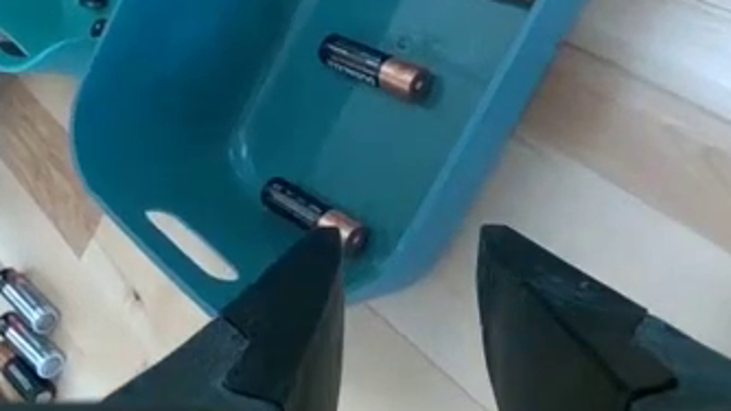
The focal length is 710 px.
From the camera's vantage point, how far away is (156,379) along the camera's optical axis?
64mm

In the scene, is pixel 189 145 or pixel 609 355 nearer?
pixel 609 355

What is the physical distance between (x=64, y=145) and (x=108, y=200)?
6.71 inches

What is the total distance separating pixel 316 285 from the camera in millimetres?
84

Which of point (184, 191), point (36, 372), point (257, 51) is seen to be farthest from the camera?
point (36, 372)

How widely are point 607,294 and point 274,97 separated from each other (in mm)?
245

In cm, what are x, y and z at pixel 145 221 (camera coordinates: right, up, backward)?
(-7.8, -0.6, -25.0)

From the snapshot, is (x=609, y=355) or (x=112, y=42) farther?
(x=112, y=42)

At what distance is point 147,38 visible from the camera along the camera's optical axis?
26.9 centimetres

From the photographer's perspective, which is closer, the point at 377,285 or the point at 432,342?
the point at 377,285

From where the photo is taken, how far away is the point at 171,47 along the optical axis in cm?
27.8

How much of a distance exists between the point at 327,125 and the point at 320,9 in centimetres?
5.2

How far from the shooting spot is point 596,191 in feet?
0.78

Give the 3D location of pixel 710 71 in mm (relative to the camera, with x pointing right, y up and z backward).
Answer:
(108, 42, -223)

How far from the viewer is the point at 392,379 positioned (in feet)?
0.89

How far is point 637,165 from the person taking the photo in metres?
0.23

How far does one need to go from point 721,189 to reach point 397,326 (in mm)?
121

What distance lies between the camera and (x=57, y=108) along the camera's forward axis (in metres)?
0.41

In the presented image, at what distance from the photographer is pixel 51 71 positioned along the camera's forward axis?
30.2cm

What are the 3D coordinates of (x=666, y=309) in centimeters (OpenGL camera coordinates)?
(9.1, -3.1, -22.3)

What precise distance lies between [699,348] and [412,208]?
201 mm

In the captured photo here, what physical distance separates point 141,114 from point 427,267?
0.13 m

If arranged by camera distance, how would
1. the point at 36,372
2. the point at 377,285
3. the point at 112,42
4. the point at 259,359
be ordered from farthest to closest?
1. the point at 36,372
2. the point at 112,42
3. the point at 377,285
4. the point at 259,359
